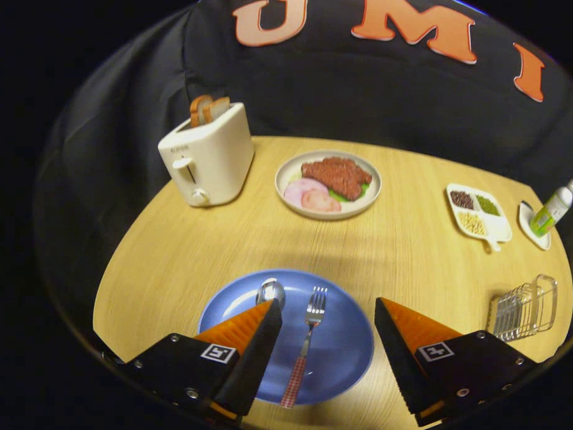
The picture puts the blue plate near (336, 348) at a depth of 183 millimeters.
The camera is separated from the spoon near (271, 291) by 245 millimeters.
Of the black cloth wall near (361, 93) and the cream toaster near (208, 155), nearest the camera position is the cream toaster.
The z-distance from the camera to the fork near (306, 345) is 196 millimeters.
